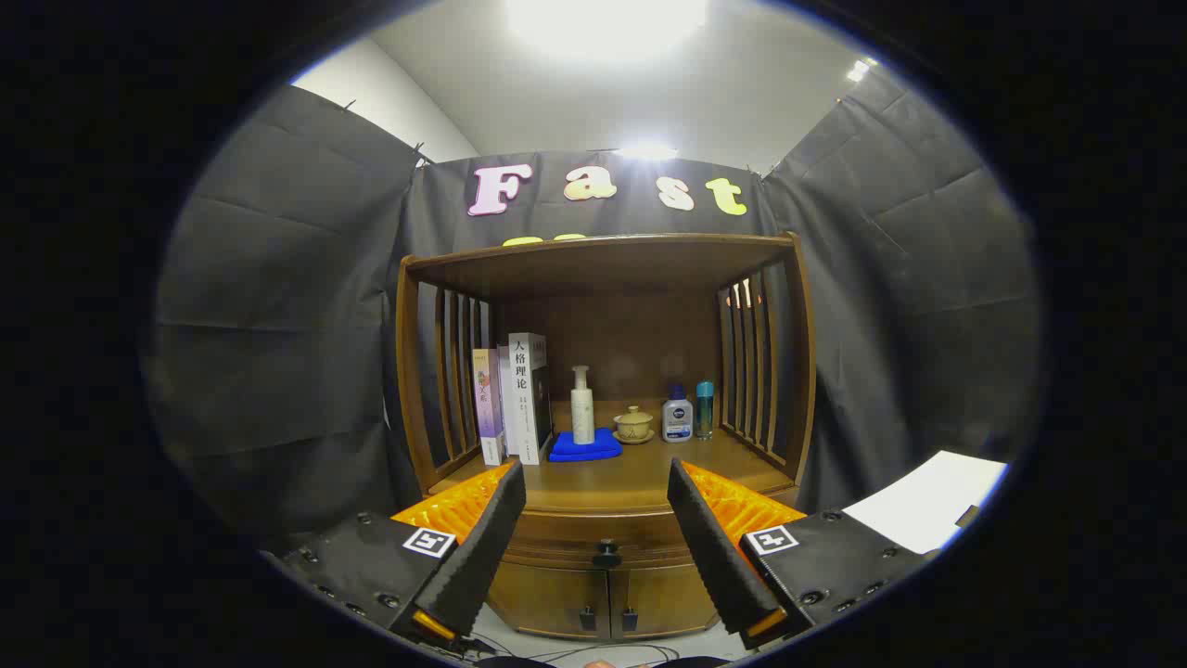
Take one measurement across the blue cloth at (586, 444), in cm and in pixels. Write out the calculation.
Real span ~ 12.3 cm
Opposite edges: (551, 448), (618, 441)
Apparent span = sqrt((618 - 551)**2 + (448 - 441)**2) = 67 px
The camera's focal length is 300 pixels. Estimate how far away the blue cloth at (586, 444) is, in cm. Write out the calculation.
Depth = focal length * real span / apparent span = 300 * 12.3 / 67 = 55.1 cm
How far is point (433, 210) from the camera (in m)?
1.095
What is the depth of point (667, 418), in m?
0.574
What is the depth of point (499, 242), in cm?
114.7
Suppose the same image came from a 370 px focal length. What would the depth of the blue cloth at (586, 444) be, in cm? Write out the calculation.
Depth = focal length * real span / apparent span = 370 * 12.3 / 67 = 67.9 cm
